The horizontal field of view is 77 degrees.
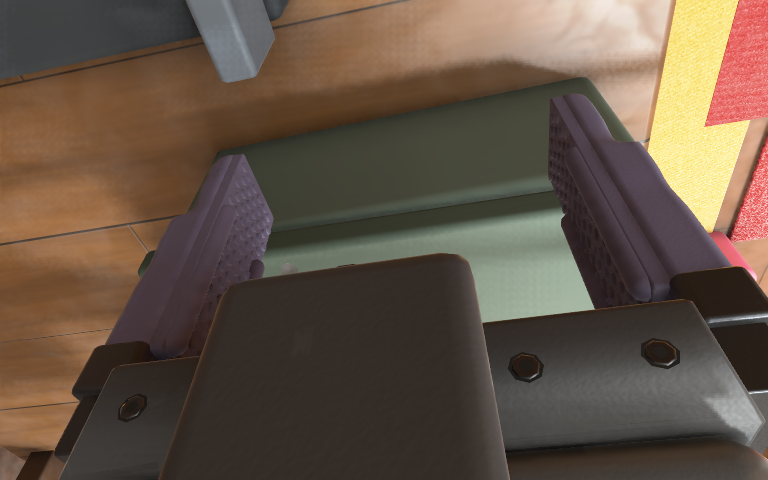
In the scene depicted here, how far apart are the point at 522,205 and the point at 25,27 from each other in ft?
1.063

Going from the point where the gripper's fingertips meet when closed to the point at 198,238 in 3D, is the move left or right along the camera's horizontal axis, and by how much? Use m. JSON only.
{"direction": "left", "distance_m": 0.053}

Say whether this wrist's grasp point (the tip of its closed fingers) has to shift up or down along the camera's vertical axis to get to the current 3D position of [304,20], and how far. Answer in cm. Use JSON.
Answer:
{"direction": "up", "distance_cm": 12.3}

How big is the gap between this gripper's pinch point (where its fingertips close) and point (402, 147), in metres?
0.178

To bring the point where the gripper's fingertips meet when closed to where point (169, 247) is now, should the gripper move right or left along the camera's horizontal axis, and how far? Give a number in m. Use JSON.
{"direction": "left", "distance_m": 0.059}

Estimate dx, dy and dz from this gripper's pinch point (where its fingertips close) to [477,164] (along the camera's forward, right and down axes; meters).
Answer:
(0.139, 0.053, -0.022)

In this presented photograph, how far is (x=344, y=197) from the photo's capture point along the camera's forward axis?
0.990ft

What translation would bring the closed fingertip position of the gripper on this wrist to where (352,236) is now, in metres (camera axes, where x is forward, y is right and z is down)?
(0.117, -0.023, 0.023)

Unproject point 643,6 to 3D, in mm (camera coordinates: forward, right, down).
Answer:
(314, 170, -153)

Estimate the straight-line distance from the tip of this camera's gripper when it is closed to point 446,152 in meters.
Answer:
0.164

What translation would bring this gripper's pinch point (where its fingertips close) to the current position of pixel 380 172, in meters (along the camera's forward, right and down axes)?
(0.157, -0.007, -0.019)

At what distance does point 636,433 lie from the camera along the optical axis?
58 millimetres

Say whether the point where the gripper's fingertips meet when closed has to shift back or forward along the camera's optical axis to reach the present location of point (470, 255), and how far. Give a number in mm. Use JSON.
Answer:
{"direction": "forward", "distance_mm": 120}

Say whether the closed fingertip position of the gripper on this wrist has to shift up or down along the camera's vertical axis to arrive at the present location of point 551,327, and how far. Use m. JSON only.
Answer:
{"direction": "down", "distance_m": 0.038}

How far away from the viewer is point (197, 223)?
5.02 inches

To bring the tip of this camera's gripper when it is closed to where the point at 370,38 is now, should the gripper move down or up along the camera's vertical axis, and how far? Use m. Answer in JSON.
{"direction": "up", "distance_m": 0.114}

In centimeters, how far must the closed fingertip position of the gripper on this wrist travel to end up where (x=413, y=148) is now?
17.4

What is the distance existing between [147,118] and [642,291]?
0.381 meters

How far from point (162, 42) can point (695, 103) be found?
114.8 centimetres

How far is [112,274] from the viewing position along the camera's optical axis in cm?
49.1
